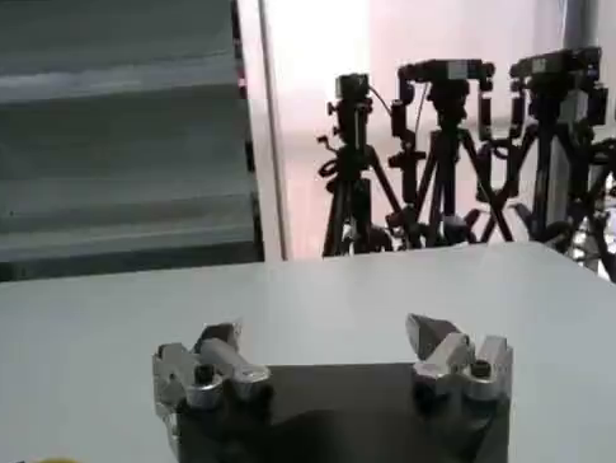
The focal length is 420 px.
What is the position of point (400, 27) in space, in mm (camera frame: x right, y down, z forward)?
(314, -688, 1422)

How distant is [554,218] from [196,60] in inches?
45.10

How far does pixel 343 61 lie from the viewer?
1402 millimetres

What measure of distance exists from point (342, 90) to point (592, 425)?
2.988 ft

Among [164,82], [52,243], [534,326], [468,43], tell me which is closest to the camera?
[534,326]

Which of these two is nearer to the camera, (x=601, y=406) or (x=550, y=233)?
(x=601, y=406)

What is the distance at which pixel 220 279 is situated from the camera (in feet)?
1.696

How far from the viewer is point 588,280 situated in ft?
1.422

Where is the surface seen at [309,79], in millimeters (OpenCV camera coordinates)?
(5, -497, 1390)

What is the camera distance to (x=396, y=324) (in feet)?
1.232

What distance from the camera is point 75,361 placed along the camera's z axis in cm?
36.1

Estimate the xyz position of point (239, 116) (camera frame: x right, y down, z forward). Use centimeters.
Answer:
(-20.9, -35.0, 129.8)

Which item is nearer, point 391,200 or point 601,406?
point 601,406

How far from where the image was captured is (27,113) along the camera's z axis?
130.4 centimetres

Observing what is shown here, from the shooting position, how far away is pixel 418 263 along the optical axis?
512 millimetres

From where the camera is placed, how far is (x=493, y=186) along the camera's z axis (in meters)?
1.272

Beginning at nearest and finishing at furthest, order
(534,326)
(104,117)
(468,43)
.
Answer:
(534,326), (104,117), (468,43)

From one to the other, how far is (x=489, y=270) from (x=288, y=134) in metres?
1.007

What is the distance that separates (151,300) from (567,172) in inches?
44.72

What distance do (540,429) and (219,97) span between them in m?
1.235

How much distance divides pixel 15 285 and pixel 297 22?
3.738ft

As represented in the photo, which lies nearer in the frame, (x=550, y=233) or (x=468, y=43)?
(x=550, y=233)

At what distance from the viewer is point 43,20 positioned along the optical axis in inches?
50.17
